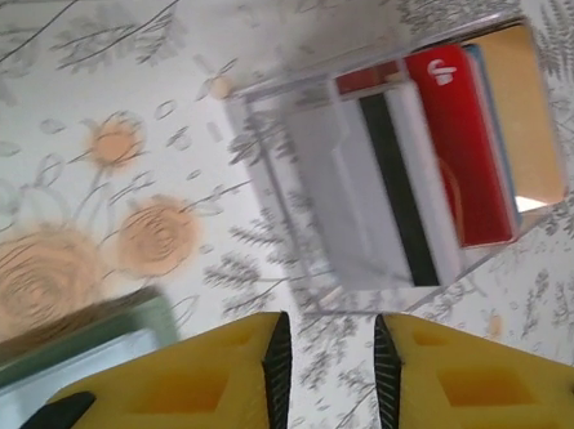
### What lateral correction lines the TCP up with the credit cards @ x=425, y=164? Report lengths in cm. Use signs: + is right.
3.7

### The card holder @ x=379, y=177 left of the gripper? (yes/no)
no

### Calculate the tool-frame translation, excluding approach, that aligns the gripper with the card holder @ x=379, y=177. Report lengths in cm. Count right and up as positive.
2.0, -2.7

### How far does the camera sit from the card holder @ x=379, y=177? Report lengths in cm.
20.5

